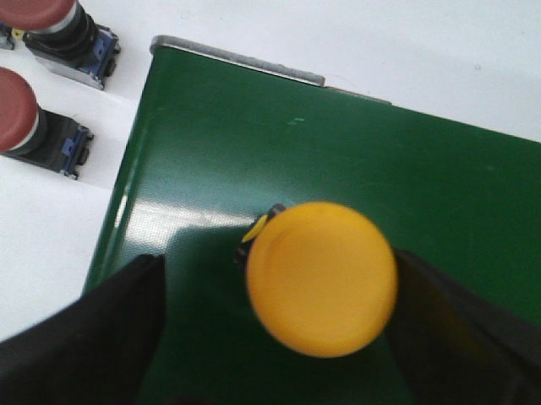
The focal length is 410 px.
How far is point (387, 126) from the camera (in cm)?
19.0
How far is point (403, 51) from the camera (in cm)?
27.4
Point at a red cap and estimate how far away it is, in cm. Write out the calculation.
Position in the image: (18, 97)
Endpoints: (19, 75), (19, 143)
Size in the image = 143 - 75 = 68 px
True size: about 2.8 cm
Depth = focal length * true size / size in the image = 410 * 2.8 / 68 = 16.9 cm
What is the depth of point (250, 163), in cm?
18.2
